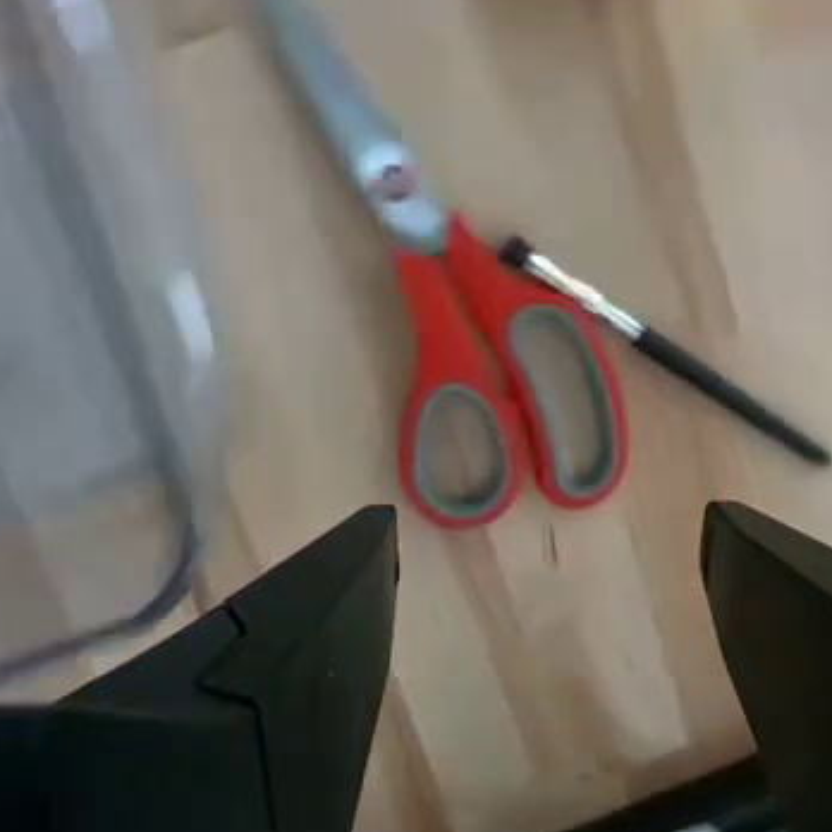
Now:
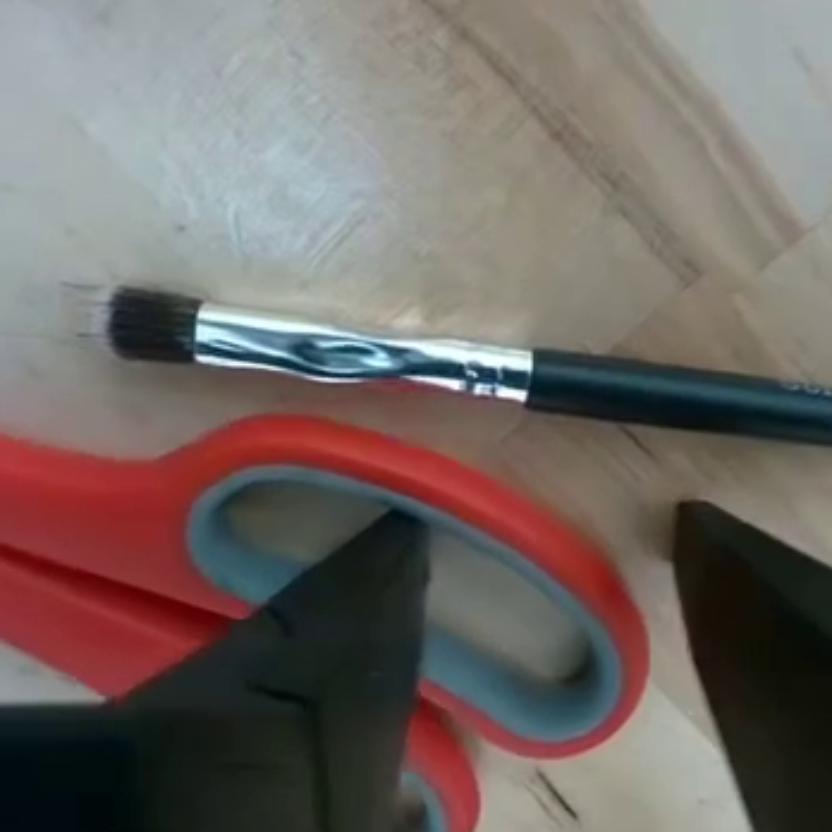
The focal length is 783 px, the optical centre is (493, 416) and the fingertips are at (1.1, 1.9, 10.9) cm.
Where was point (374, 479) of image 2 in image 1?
[577, 328]
